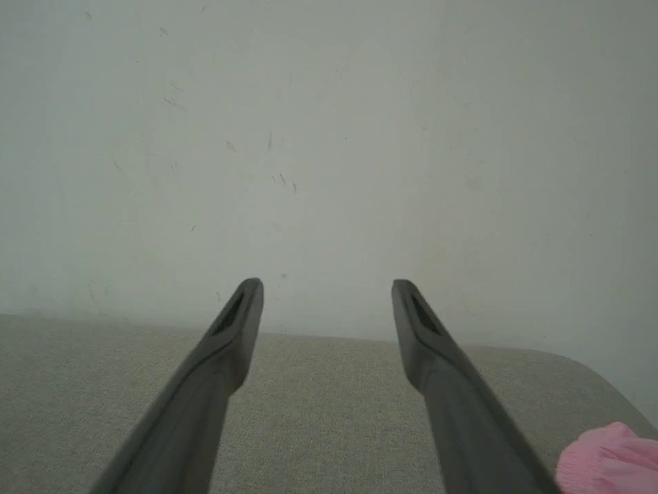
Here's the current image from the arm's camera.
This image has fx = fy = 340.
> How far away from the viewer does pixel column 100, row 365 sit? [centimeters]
37.9 centimeters
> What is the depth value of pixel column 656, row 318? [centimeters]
49.9 centimeters
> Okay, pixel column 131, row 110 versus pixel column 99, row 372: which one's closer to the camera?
Pixel column 99, row 372
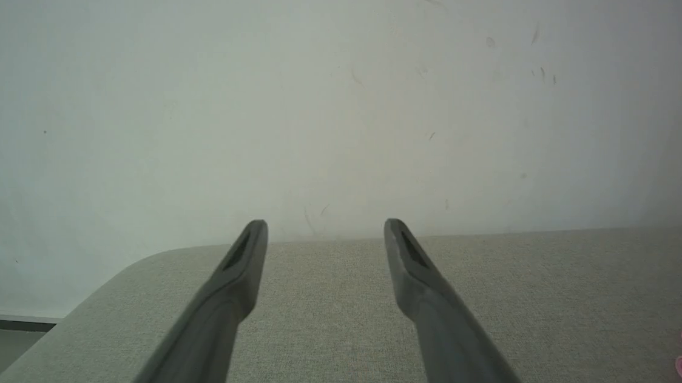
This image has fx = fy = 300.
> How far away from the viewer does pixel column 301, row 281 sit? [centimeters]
36.1 centimeters
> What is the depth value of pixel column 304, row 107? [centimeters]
48.8 centimeters
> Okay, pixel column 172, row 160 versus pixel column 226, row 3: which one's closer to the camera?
Pixel column 226, row 3
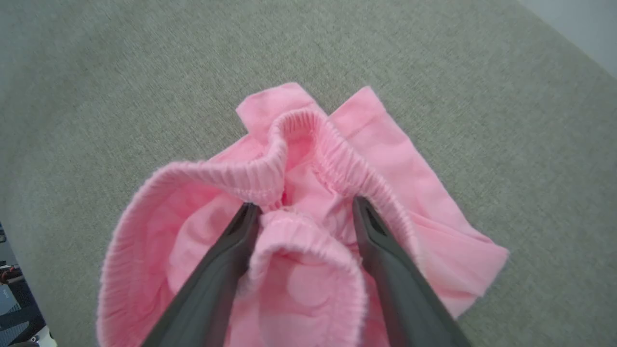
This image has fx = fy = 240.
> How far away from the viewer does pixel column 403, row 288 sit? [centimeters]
6.5 centimeters
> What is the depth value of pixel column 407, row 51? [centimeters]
17.2 centimeters
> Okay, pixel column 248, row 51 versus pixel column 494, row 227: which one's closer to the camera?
Pixel column 494, row 227
